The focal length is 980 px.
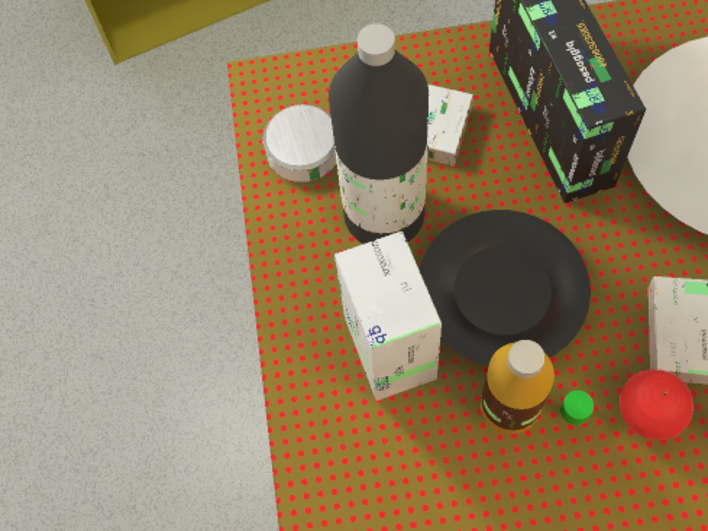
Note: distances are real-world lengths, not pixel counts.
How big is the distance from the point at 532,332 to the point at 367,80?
338mm

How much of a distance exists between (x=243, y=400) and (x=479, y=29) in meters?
0.954

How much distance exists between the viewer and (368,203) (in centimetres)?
95.9

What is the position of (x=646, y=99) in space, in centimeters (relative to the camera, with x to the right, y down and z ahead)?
(32.4, -18.5, 109.7)

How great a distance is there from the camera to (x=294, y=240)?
1.063 metres

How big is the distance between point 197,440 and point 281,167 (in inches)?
35.93

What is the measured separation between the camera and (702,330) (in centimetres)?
97.0

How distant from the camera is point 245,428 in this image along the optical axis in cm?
184.4

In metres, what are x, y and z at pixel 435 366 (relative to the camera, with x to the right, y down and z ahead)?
(0.078, 0.097, 0.952)

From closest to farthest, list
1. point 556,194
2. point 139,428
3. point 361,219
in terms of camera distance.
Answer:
point 361,219
point 556,194
point 139,428

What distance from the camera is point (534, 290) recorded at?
40.23 inches

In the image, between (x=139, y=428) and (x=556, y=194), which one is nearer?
(x=556, y=194)

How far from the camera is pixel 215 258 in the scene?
1988 mm

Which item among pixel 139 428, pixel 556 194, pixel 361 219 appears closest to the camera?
pixel 361 219

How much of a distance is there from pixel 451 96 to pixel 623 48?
218 millimetres

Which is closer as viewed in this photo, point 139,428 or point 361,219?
point 361,219

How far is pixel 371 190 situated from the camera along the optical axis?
0.932m

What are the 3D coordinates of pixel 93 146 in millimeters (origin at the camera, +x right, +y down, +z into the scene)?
(-565, -257, 2110)

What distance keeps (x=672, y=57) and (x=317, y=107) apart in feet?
1.327

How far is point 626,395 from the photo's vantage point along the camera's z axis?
0.932m

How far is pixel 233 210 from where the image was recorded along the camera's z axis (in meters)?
2.030

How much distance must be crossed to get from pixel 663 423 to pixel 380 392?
0.264 metres
